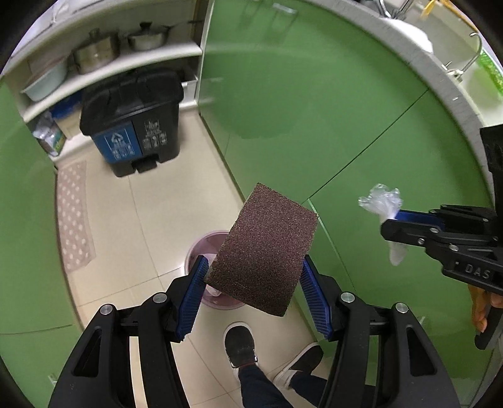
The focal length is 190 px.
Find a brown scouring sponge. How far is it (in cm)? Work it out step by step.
Pixel: (257, 264)
Opposite edges: (229, 232), (302, 268)
Size in the image = √((302 − 229)² + (268 − 232)²) = 81 px
Physical size ≈ 4.5 cm
Distance = focal length × physical size / size in the image = 190 × 4.5 / 81 = 10.6 cm
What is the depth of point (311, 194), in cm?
43.5
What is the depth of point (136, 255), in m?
0.674
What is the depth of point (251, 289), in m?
0.092
